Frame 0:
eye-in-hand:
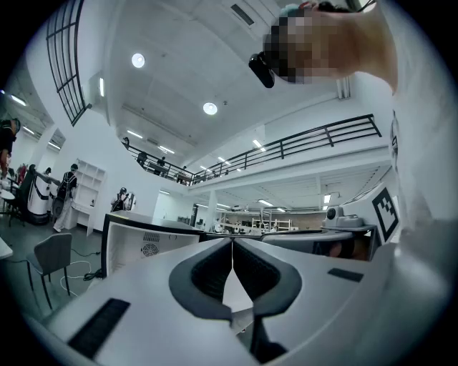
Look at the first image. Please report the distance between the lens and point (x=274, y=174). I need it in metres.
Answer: 2.63 m
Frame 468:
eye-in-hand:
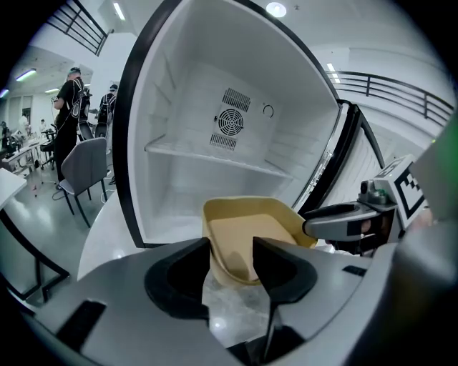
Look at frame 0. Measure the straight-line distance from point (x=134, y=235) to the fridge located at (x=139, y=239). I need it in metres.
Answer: 0.04 m
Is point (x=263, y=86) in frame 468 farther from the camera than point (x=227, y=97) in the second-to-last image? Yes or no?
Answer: no
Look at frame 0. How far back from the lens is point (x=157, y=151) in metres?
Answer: 5.80 m
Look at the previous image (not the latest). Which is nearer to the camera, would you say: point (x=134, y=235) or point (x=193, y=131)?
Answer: point (x=134, y=235)
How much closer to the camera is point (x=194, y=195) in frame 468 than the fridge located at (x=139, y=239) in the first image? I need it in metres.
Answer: 0.10 m
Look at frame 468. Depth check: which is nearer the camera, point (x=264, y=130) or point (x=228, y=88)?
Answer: point (x=228, y=88)
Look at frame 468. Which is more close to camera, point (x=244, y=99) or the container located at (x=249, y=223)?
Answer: the container located at (x=249, y=223)
